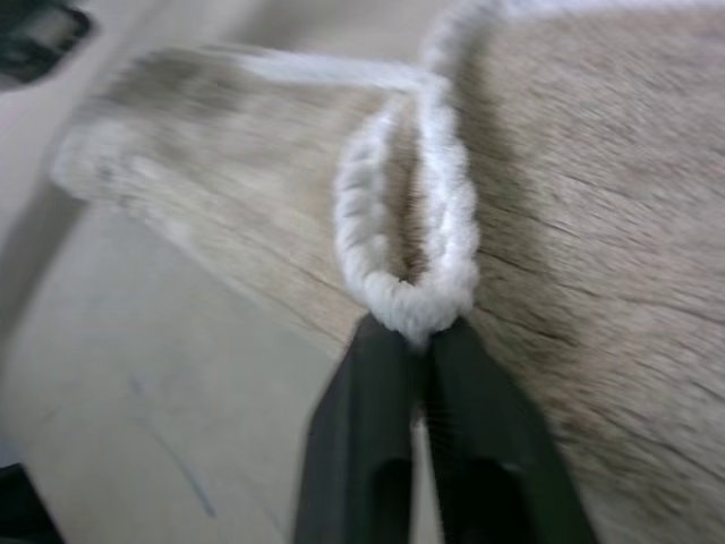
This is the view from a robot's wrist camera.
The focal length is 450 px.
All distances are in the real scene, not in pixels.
### Work out how far the spot at pixel <143, 354> is from the spot at pixel <255, 388>. A rough figure will do.
7 centimetres

### 10 centimetres: is the spot at pixel <143, 354> farther than that from the camera?
Yes

### For my depth test, please say which of the spot at pixel <162, 459> and the spot at pixel <75, 315> is the farther object.
The spot at pixel <75, 315>

### What is the direct line distance between the spot at pixel <162, 459> and the spot at pixel <386, 161>? A rough figure will do.
14 centimetres

### Is the separation between the spot at pixel <129, 413> and the camera under 40 centimetres?
Yes

### Give the depth of the spot at pixel <255, 388> relative to the camera. A rough figure will do.
15 centimetres

